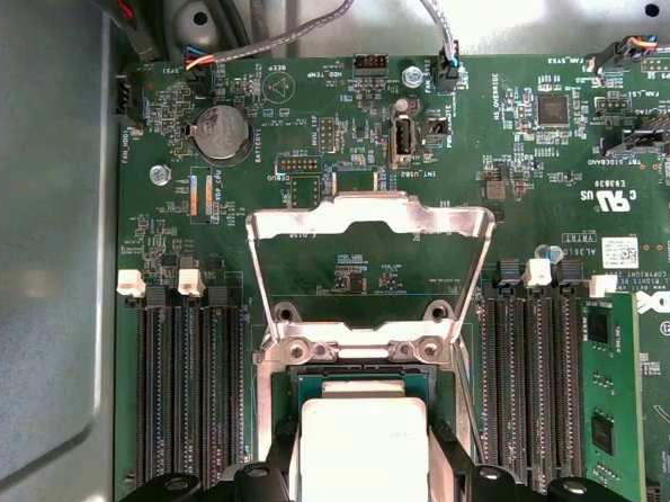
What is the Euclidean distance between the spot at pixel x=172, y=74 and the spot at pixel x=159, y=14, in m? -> Roughly 0.038 m.
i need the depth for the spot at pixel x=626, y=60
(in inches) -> 6.2 in, roughly.
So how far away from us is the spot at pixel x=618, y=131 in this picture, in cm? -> Approximately 16.5 cm.
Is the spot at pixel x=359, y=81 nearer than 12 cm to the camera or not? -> No
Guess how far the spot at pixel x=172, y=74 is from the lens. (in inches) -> Close to 6.7 in.
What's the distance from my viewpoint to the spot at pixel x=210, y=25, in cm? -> Around 18.5 cm.
